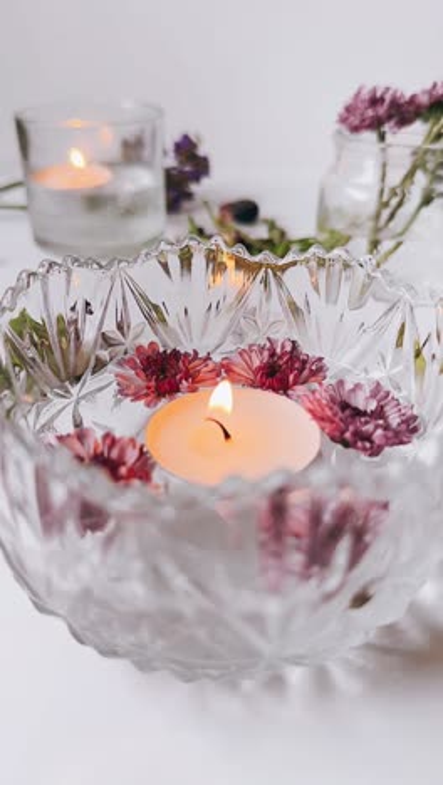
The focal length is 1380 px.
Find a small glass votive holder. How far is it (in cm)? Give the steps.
Location: (94, 176)
Edge pixels: (67, 104), (121, 254)
Size in the image = √((121 - 67)² + (254 - 104)²) = 159 px
Actual size ≈ 7.9 cm
Distance from the camera = focal length × actual size / size in the image = 1380 × 7.9 / 159 = 68.6 cm
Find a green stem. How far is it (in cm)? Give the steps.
Location: (380, 193)
Edge pixels: (373, 252), (383, 128)
Size in the image = √((383 - 373)² + (252 - 128)²) = 124 px
Actual size ≈ 5.9 cm
Distance from the camera = focal length × actual size / size in the image = 1380 × 5.9 / 124 = 65.7 cm
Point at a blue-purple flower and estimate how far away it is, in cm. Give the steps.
Location: (185, 171)
Edge pixels: (173, 212), (193, 140)
Size in the image = √((193 - 173)² + (212 - 140)²) = 75 px
Actual size ≈ 4.0 cm
Distance from the camera = focal length × actual size / size in the image = 1380 × 4.0 / 75 = 73.6 cm
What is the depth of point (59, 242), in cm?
67.3
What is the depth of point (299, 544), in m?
0.398
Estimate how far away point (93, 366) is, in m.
0.518
